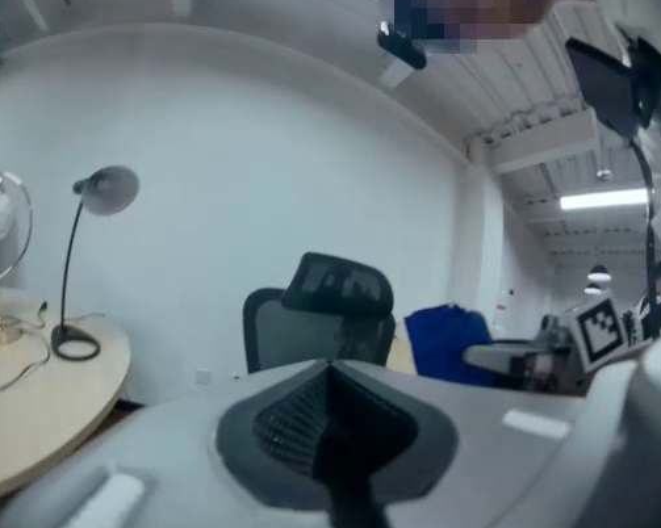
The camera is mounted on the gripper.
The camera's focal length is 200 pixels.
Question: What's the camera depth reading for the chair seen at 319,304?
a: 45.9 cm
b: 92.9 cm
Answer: a: 45.9 cm

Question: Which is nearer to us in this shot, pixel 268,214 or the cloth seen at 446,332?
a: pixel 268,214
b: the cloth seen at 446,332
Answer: b: the cloth seen at 446,332

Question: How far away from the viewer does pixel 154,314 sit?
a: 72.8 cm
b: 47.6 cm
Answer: a: 72.8 cm

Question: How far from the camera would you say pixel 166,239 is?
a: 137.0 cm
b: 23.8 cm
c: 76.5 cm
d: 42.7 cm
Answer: c: 76.5 cm

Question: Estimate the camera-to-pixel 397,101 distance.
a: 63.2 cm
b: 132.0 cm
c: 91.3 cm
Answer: b: 132.0 cm

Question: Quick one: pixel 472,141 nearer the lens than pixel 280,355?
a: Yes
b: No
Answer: b: No

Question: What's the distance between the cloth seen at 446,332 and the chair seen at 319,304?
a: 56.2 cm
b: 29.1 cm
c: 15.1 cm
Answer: b: 29.1 cm

